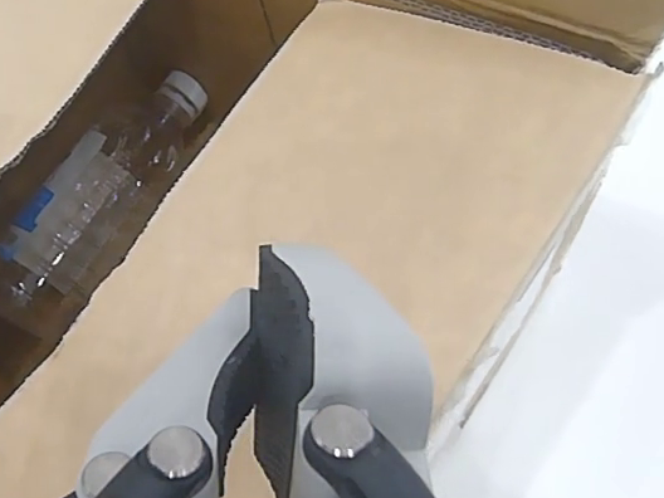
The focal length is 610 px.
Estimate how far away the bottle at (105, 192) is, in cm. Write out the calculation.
Real span ≈ 18.3 cm
Edge pixels: (2, 316), (198, 83)
Span in the image = √((198 - 2)² + (316 - 83)²) = 304 px
Distance from the camera = focal length · real span / span in the image = 610 · 18.3 / 304 = 36.7 cm
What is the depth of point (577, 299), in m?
0.31
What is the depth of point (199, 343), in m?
0.11
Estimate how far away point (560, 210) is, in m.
0.17
